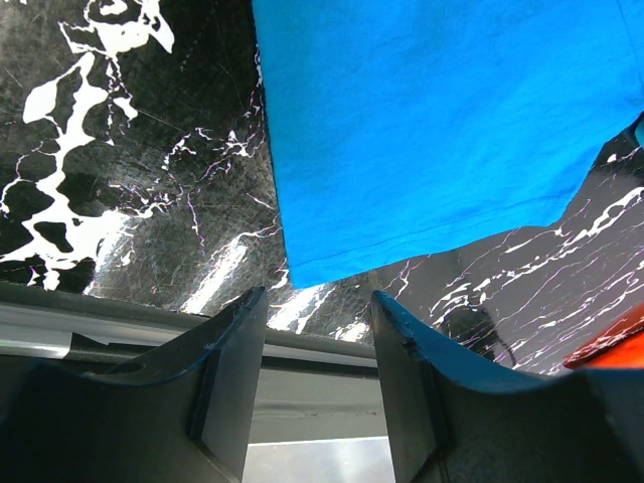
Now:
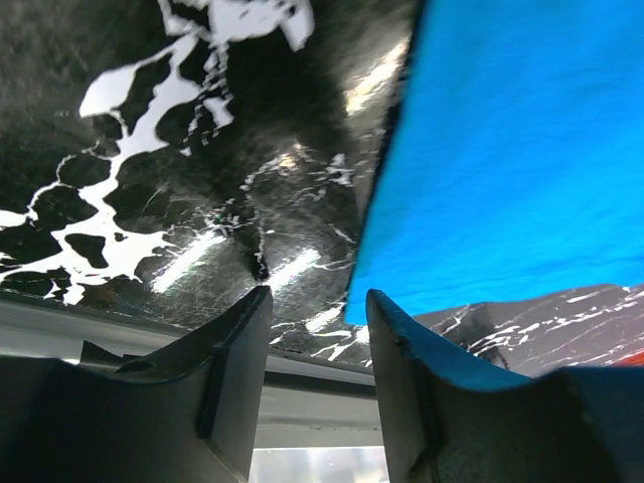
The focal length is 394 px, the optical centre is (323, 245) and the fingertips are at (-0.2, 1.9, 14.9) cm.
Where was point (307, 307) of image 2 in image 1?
[255, 277]
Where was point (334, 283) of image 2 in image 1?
[271, 250]
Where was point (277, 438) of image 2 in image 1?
[271, 427]
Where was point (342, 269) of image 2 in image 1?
[273, 235]
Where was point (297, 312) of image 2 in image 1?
[248, 283]
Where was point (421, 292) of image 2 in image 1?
[351, 251]
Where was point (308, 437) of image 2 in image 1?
[302, 425]
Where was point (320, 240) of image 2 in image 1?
[243, 209]
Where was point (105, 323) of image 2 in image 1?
[86, 312]
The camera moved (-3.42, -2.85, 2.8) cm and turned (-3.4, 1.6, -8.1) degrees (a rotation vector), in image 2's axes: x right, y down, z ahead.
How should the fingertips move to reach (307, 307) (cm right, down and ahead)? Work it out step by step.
Match in image 1: (255, 277)
Lens distortion: small
Without the rotation = (255, 277) rotated by (3.4, -1.6, 8.1) degrees = (242, 243)
Parallax in x = 242 - 307 = -65 px
Pixels from centre = 242 - 323 = -81 px
Depth = (focal length * move right - pixels from centre * move ahead) / parallax = (394 * (-3.42) - (-81) * 2.8) / (-65) = (-1347.48 - (-226.8)) / (-65) = -1120.68 / (-65) = 17.2 cm
Right of the camera = (x - centre x) * depth / focal length = (307 - 323) * 17.2 / 394 = -0.7 cm
Down from the camera = (y - centre y) * depth / focal length = (307 - 245) * 17.2 / 394 = 2.7 cm
From the fingertips = (right, down, depth) - fingertips = (-0.7, 2.7, 17.2) - (-0.2, 1.9, 14.9) = (-0.5, 0.8, 2.3) cm
Is that point where the fingertips would close? no
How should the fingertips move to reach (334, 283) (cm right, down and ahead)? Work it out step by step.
Match in image 1: (271, 250)
Lens distortion: small
Without the rotation = (271, 250) rotated by (3.4, -1.6, 8.1) degrees = (261, 218)
Parallax in x = 261 - 334 = -73 px
Pixels from centre = 261 - 323 = -62 px
Depth = (focal length * move right - pixels from centre * move ahead) / parallax = (394 * (-3.42) - (-62) * 2.8) / (-73) = (-1347.48 - (-173.6)) / (-73) = -1173.88 / (-73) = 16.1 cm
Right of the camera = (x - centre x) * depth / focal length = (334 - 323) * 16.1 / 394 = 0.4 cm
Down from the camera = (y - centre y) * depth / focal length = (283 - 245) * 16.1 / 394 = 1.6 cm
From the fingertips = (right, down, depth) - fingertips = (0.4, 1.6, 16.1) - (-0.2, 1.9, 14.9) = (0.6, -0.3, 1.2) cm
Is that point where the fingertips would close? maybe
